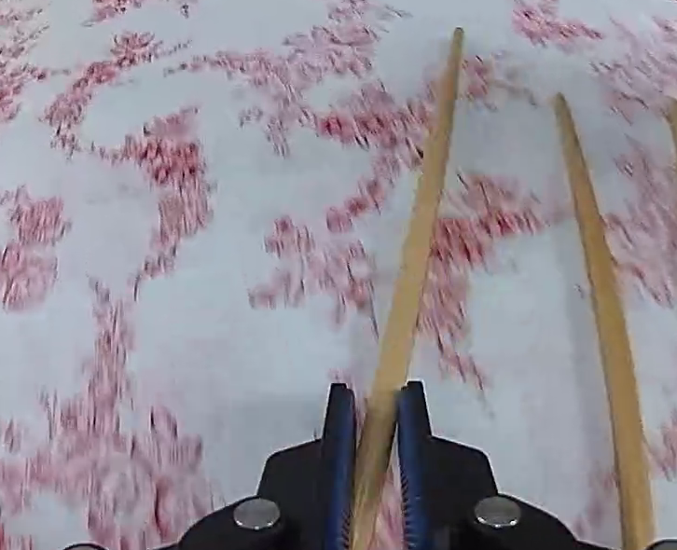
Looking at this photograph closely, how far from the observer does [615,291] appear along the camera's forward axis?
5.65 inches

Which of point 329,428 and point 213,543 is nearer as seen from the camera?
point 213,543

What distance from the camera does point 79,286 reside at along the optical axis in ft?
0.50

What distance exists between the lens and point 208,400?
0.13 metres

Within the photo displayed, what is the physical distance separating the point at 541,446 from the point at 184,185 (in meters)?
0.12

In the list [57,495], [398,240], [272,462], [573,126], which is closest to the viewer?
[272,462]

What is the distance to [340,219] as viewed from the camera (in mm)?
161

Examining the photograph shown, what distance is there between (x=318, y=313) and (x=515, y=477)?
63 millimetres

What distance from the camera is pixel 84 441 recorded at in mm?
127

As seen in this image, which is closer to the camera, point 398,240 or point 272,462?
point 272,462

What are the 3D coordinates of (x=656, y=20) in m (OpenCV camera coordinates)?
(0.145, -0.117, 0.216)

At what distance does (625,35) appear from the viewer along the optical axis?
20.7 centimetres

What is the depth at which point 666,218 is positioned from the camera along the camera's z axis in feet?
0.52

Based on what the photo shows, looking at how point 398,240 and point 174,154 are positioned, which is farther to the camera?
point 174,154

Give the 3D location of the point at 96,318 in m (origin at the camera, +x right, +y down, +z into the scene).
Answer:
(-0.066, 0.012, 0.146)

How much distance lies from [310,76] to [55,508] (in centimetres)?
15.7

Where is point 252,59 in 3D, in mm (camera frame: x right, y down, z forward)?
(-33, -79, 201)

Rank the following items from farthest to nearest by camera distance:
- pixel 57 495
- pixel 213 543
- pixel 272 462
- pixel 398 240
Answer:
1. pixel 398 240
2. pixel 57 495
3. pixel 272 462
4. pixel 213 543

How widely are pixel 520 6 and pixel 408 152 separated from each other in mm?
103

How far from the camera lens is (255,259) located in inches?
6.08

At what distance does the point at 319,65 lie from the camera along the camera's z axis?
19.6 cm

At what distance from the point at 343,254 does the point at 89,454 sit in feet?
0.28

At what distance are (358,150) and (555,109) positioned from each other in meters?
0.07
